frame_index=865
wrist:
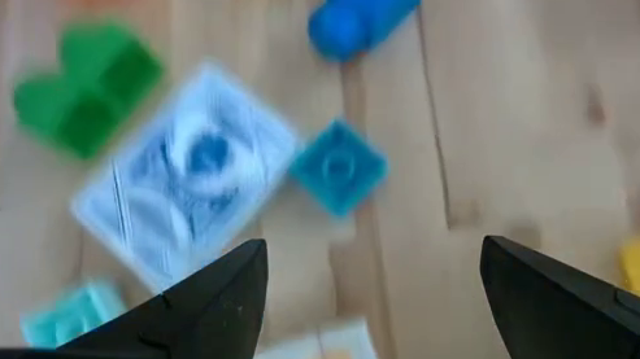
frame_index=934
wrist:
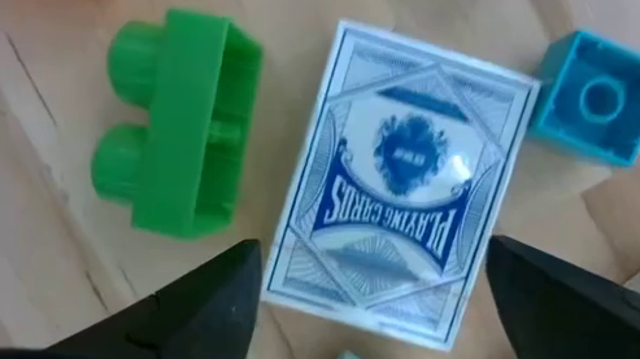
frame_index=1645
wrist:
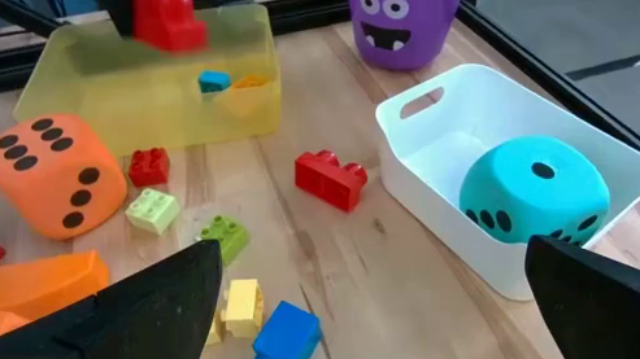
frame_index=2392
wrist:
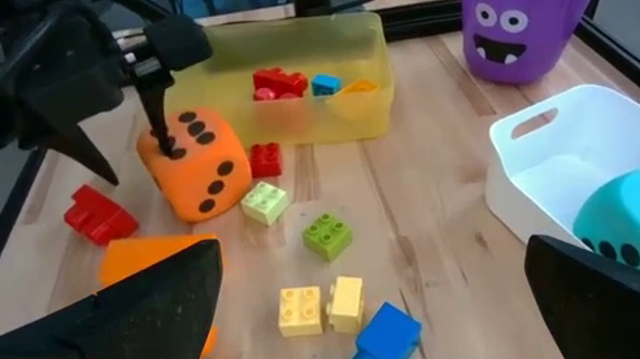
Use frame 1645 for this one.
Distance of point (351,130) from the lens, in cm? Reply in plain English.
About 47.1cm from the camera.
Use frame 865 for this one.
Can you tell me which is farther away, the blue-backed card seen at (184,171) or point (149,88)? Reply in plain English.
It's point (149,88).
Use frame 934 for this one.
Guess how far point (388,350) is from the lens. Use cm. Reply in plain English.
15.3cm.
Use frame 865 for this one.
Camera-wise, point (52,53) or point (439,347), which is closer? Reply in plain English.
Point (439,347), I think.
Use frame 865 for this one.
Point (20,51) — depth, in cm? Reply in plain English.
Approximately 23.5cm.
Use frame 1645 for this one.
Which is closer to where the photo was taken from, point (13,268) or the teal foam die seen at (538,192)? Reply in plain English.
The teal foam die seen at (538,192) is nearer.
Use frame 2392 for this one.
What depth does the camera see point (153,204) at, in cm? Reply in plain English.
I'd estimate 44.7cm.
